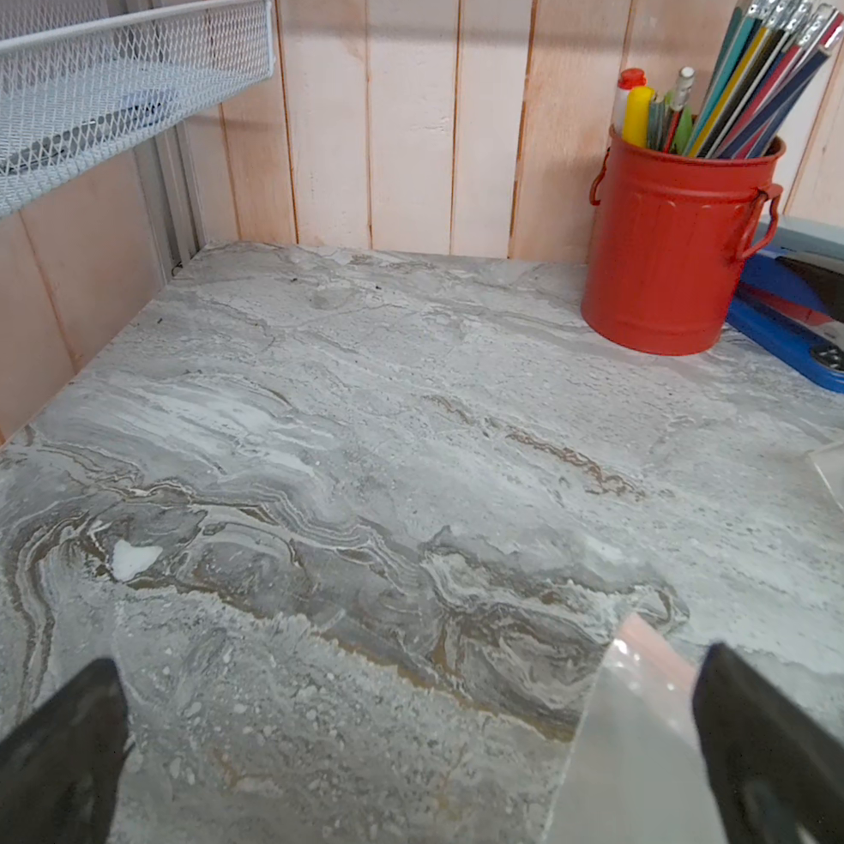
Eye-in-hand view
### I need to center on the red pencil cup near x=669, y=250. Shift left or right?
right

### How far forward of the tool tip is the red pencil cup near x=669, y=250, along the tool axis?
~24.0 cm

